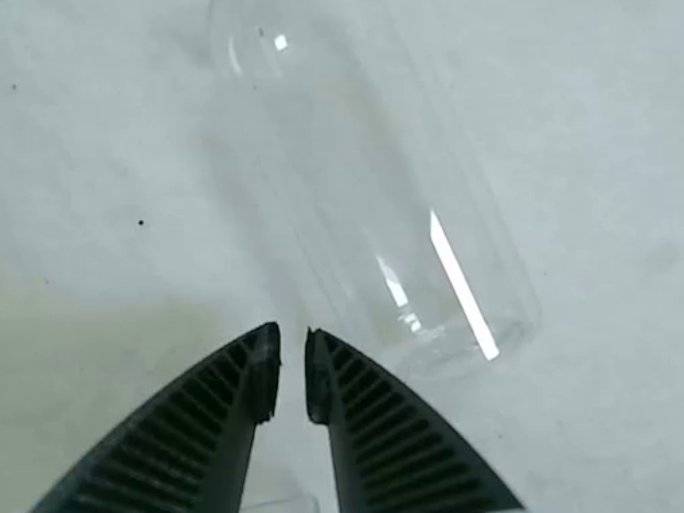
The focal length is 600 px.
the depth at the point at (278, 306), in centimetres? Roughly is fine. 16 centimeters
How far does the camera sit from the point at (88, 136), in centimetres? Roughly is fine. 15 centimeters
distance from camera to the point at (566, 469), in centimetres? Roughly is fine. 17 centimeters
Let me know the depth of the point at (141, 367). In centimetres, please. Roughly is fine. 15 centimeters
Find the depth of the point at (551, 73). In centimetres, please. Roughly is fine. 16 centimeters
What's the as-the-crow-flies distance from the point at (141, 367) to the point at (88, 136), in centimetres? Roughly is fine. 6 centimeters
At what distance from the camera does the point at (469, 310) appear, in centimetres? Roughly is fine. 16 centimeters
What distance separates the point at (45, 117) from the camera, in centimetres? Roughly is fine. 15 centimeters
